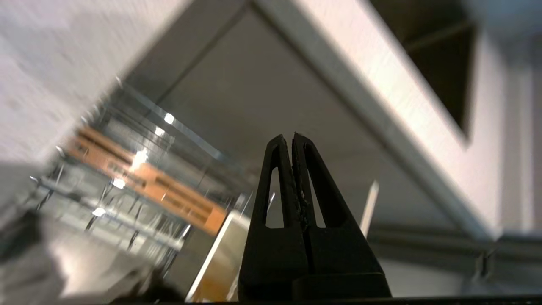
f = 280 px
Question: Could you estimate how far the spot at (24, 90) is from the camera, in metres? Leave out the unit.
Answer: 0.164

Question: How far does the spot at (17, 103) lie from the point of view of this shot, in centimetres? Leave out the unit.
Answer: 16.1

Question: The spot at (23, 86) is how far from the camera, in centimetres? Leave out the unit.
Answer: 16.4

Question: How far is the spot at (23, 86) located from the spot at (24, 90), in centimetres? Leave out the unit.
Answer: 0.3

